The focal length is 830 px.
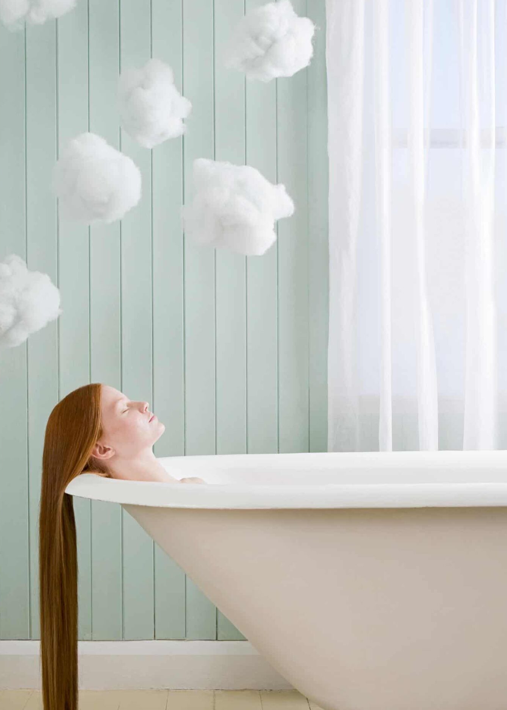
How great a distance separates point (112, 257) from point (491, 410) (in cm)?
104

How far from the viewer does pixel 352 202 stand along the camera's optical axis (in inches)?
83.6

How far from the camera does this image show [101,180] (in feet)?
6.62

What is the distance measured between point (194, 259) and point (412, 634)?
1.20 metres

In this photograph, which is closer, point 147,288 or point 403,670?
point 403,670

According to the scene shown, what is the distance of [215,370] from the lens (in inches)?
85.4

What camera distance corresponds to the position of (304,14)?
221 centimetres

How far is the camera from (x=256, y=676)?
2.09m

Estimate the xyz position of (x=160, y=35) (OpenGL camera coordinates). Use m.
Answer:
(-0.24, 0.83, -2.19)

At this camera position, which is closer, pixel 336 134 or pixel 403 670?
pixel 403 670

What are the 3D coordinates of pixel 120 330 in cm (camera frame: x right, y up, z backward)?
(-35, 6, -216)

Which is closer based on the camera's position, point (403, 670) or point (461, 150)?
point (403, 670)

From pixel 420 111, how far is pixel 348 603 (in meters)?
1.33

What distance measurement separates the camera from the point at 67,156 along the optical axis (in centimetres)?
204

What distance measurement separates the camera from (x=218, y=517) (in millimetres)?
1243

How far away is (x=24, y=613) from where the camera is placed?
83.6 inches

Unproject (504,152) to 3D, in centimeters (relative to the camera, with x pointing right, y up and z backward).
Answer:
(63, 51, -215)

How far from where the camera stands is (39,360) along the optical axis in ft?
7.05

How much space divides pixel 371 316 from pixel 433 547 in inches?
39.0

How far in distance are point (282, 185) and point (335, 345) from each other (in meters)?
0.42

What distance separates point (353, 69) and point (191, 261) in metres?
0.62
